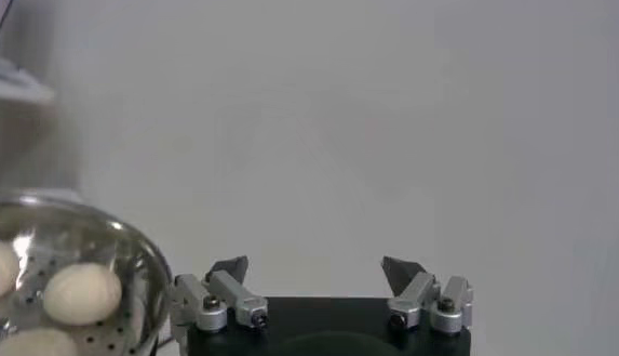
### Find the distance between the point at (x=227, y=89) and the point at (x=455, y=140). Answer in inches. Digits only.
14.6

### Find the distance between the point at (x=457, y=23) and the point at (x=588, y=166). Answer in inches. Digits only.
8.0

### Find the distance between the point at (x=567, y=117) and the point at (x=285, y=259). Answer in inches. Digits only.
15.3

### Depth check: which is nearer the camera, the point at (x=285, y=259) or the point at (x=554, y=127)?
point at (x=554, y=127)

### Which sits closer to the camera, the point at (x=227, y=89) or the point at (x=588, y=166), in this frame?
point at (x=588, y=166)

### How far does the camera sit from the point at (x=455, y=140) in inches? Digits only.
16.1

### Estimate how far from the lens the point at (x=567, y=117) is. Answer in inches. Digits only.
14.0

### What is the depth value of the point at (x=457, y=23) in inches? Digits only.
16.0

